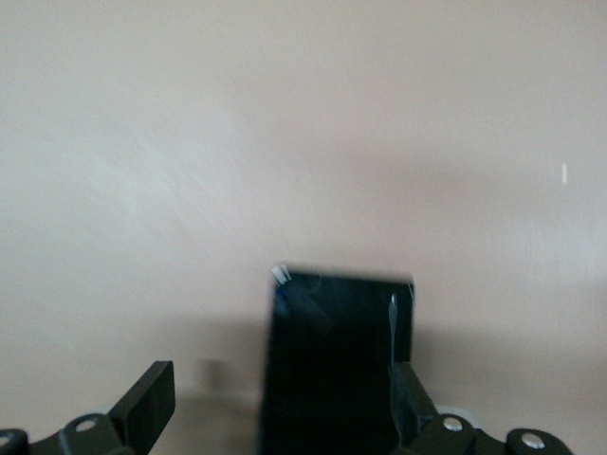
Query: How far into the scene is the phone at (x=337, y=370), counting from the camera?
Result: 157 mm
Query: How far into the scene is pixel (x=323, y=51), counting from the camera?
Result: 192 mm
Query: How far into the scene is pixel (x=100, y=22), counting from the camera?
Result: 184 mm
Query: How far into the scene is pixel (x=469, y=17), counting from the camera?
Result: 202 mm
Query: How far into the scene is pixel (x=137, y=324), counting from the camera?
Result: 174 mm
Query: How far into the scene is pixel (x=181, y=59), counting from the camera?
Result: 187 mm
